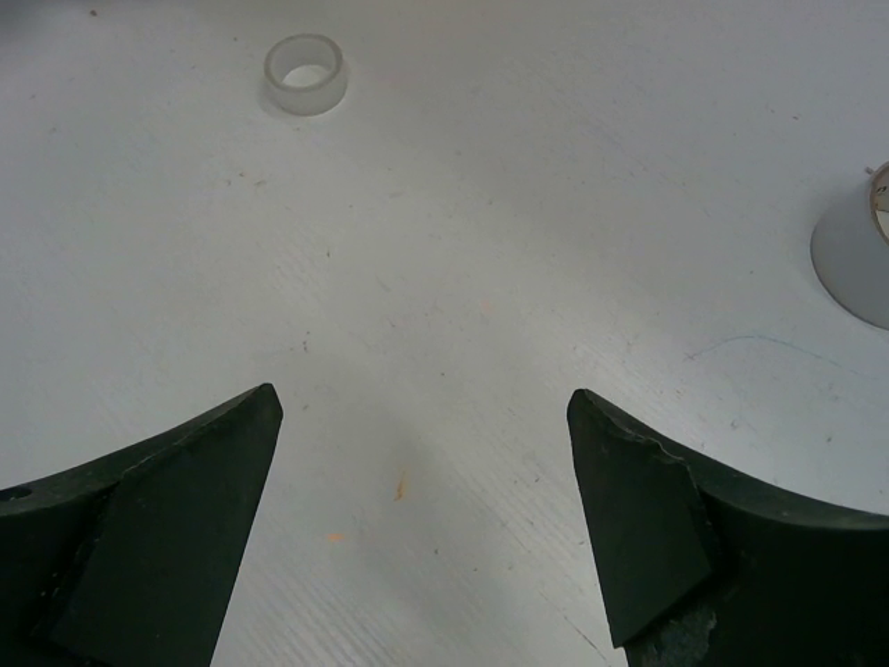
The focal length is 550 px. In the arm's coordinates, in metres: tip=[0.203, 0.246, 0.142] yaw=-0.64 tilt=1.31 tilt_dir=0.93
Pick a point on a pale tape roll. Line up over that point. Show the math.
Pale tape roll: pixel (850, 239)
Spot straight below the gripper: (431, 483)
Error right in the image ≈ 0.220 m
Error up in the image ≈ 0.120 m
Image right, in the arm's axes = (cos(yaw), sin(yaw)) = (cos(-0.64), sin(-0.64)) = (0.802, -0.597)
Image up, in the arm's axes = (-sin(yaw), cos(yaw)) = (0.597, 0.802)
Move = error right × image right + error up × image up = 0.220 × (0.802, -0.597) + 0.120 × (0.597, 0.802) = (0.248, -0.035) m
New position = tip + move = (0.203, 0.246) + (0.248, -0.035) = (0.451, 0.211) m
Distance to move = √(0.248² + (-0.035)²) = 0.250 m
Lined up already (within 0.02 m)? 0.250 ≥ 0.02, so no
